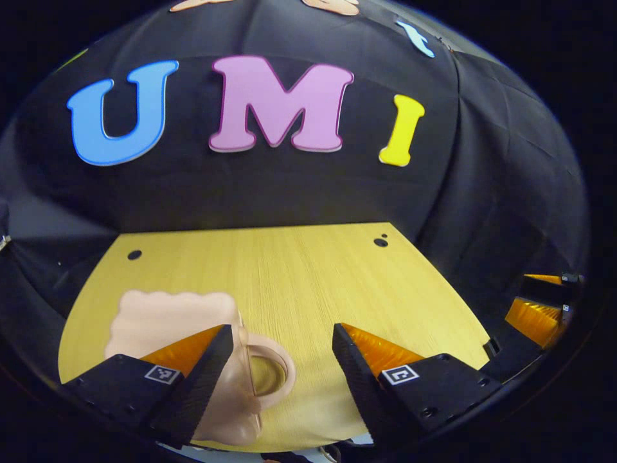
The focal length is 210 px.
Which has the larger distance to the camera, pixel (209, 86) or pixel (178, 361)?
My answer is pixel (209, 86).
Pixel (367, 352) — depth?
It's about 0.098 metres away.
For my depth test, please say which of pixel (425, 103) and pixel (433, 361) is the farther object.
Pixel (425, 103).
